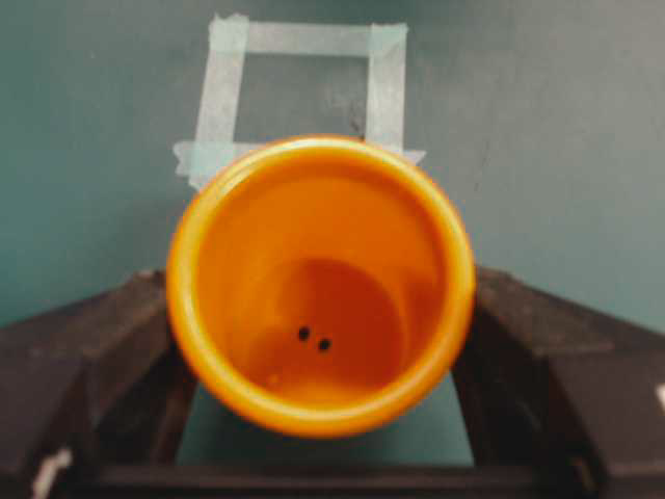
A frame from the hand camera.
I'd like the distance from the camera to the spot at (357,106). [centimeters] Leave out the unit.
21
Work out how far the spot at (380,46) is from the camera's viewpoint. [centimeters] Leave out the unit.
21
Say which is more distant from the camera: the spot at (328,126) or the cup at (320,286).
spot at (328,126)
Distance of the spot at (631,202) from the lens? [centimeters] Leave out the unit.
19
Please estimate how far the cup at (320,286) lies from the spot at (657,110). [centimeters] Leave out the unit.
12
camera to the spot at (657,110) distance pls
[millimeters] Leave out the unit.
203
